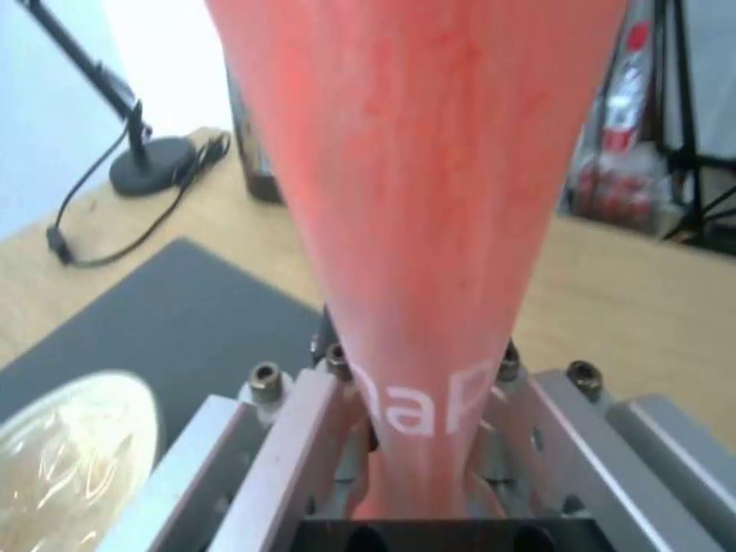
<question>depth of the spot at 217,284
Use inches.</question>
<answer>18.3 inches or so.</answer>
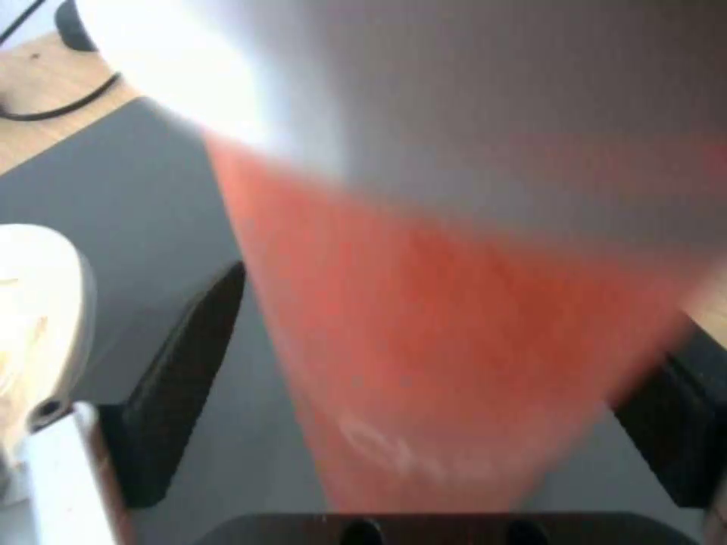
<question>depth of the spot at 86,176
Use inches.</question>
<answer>13.3 inches or so.</answer>
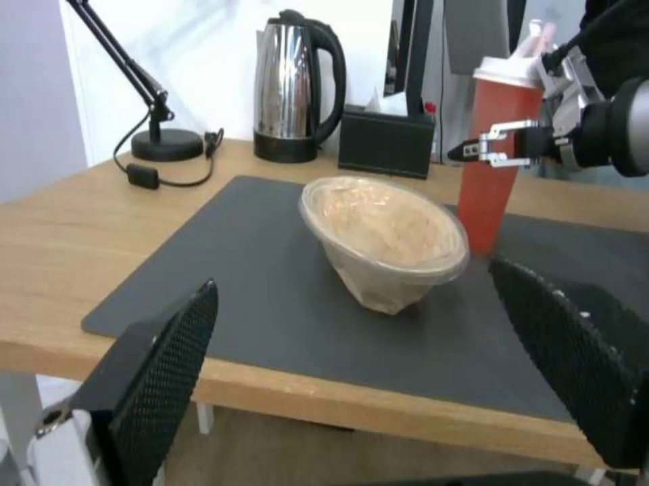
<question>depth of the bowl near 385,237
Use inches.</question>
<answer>15.5 inches or so.</answer>
